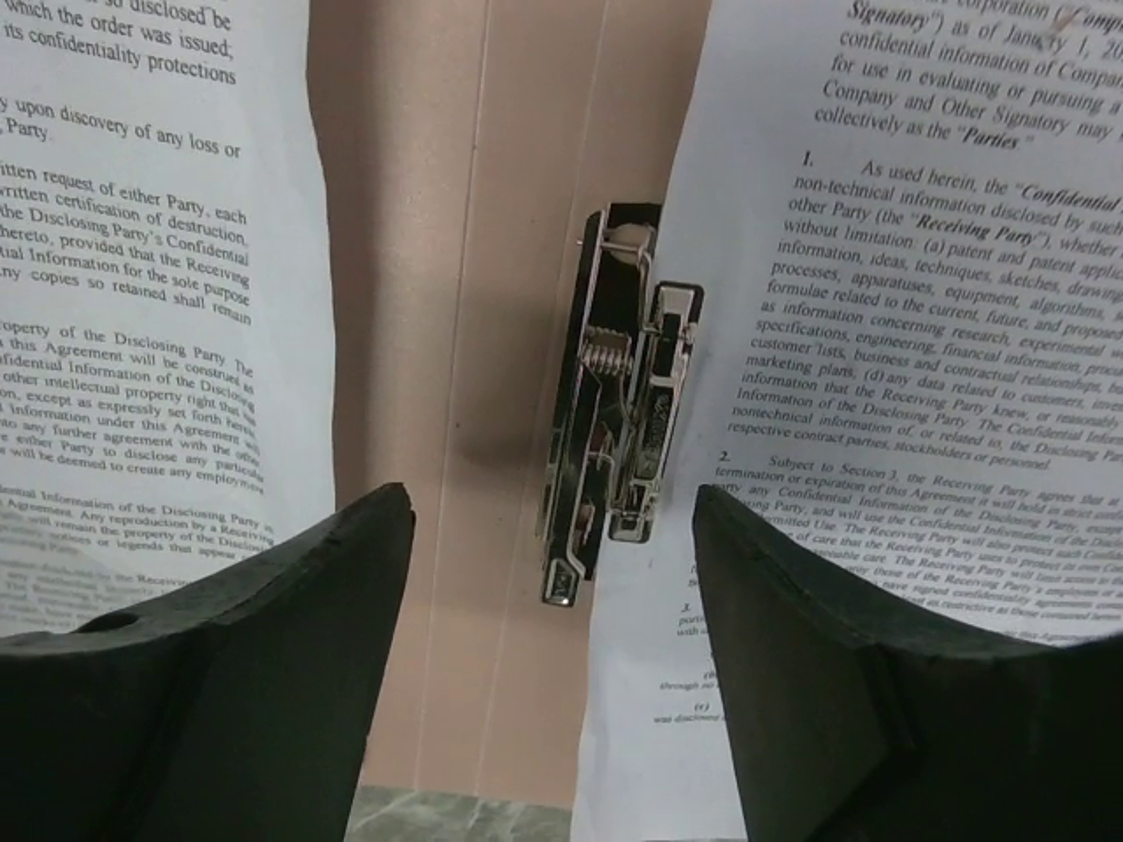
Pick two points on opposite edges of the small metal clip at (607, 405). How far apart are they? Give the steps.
Real span ≈ 2.8 cm
Opposite edges: (557, 397), (675, 416)
Apparent span = √((675 − 557)² + (416 − 397)²) = 120 px
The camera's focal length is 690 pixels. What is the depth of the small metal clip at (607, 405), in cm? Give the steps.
Depth = focal length × real span / apparent span = 690 × 2.8 / 120 = 16.1 cm
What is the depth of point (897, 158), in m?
0.135
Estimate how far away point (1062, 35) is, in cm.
12.5
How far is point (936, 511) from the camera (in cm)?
17.6
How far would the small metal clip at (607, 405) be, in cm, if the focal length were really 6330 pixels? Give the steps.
Depth = focal length × real span / apparent span = 6330 × 2.8 / 120 = 147.7 cm
